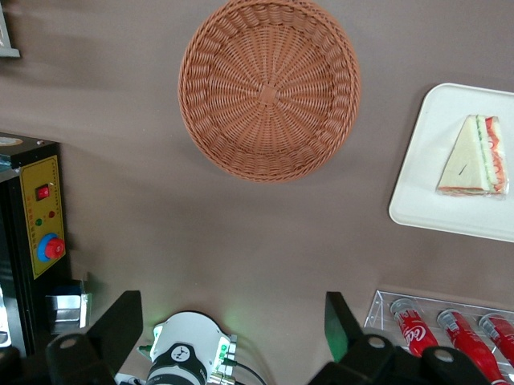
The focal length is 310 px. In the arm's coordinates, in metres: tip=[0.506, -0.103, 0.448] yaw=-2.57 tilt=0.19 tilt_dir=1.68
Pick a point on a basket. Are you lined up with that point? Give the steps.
Basket: at (270, 79)
Where the gripper would land: (271, 146)
Offset right in the image ≈ -0.003 m
Offset up in the image ≈ 0.116 m
Image right, in the arm's axes = (cos(yaw), sin(yaw)) = (cos(-2.57), sin(-2.57)) = (-0.841, -0.541)
Image up, in the arm's axes = (-sin(yaw), cos(yaw)) = (0.541, -0.841)
Move = offset right × image right + offset up × image up = -0.003 × (-0.841, -0.541) + 0.116 × (0.541, -0.841) = (0.065, -0.096) m
Target = tip + move = (0.506, -0.103) + (0.065, -0.096) = (0.571, -0.199) m
Distance to move = √(0.065² + (-0.096)²) = 0.116 m
Lined up (within 0.02 m)? 0.116 ≥ 0.02, so no
